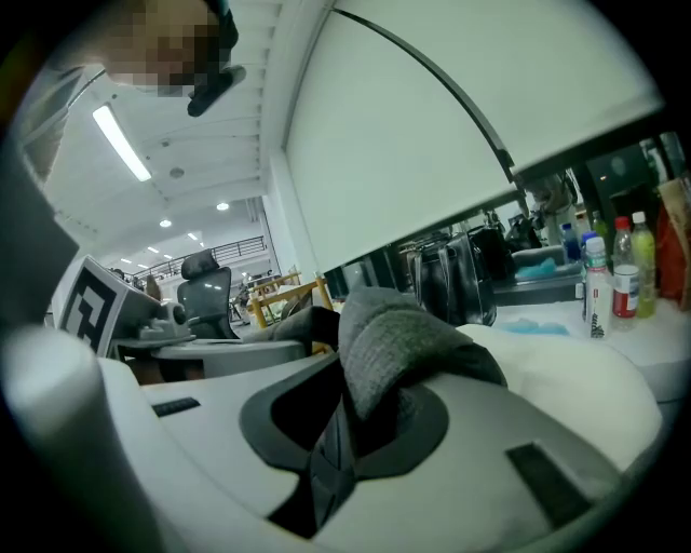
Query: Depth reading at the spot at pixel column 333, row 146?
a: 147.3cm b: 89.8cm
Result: b
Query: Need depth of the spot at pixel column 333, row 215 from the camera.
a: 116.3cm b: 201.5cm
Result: a
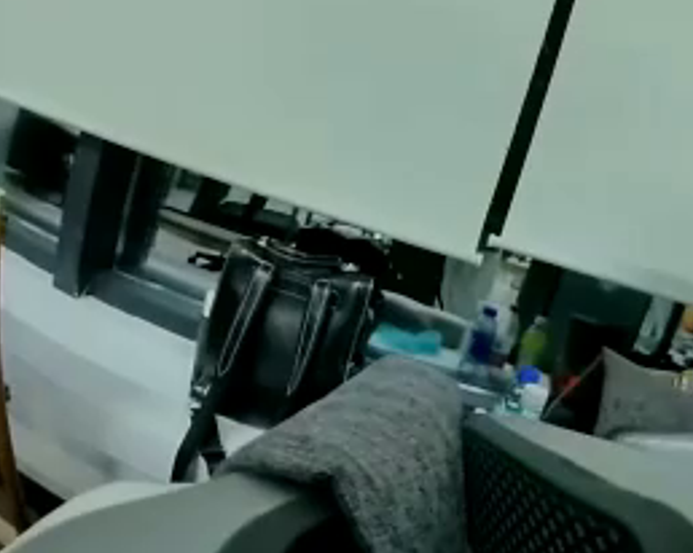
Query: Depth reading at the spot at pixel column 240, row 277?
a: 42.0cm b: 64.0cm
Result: b
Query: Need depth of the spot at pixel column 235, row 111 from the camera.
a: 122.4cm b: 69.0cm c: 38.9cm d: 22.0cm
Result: b
